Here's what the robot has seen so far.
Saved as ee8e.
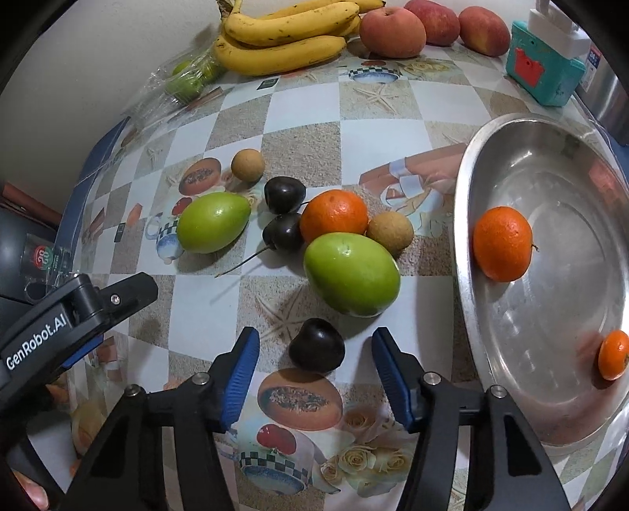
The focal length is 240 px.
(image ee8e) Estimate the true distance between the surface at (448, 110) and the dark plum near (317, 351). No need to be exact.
21 centimeters
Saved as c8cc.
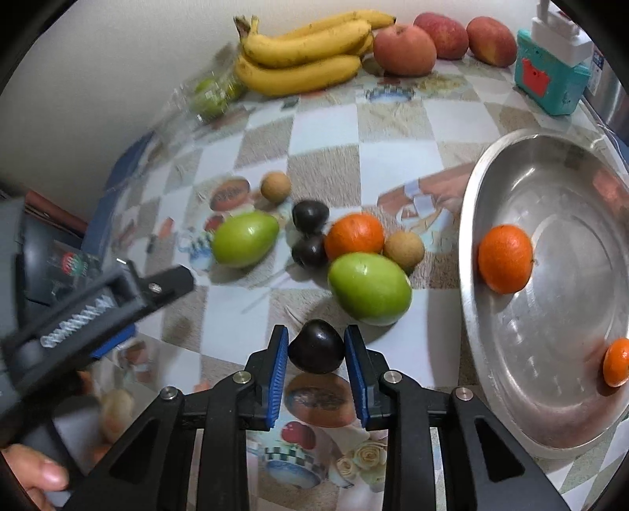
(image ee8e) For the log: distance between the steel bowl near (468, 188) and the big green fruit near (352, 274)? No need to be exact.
8 centimeters
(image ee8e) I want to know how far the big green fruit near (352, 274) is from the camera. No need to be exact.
9 centimeters
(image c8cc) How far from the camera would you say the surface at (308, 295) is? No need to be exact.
17 centimeters
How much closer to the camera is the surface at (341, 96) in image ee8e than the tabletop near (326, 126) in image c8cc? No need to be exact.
3 centimeters
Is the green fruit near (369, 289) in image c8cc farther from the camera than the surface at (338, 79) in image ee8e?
no
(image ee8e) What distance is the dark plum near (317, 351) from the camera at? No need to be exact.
11 centimeters
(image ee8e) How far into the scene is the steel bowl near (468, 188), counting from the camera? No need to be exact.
10 centimeters
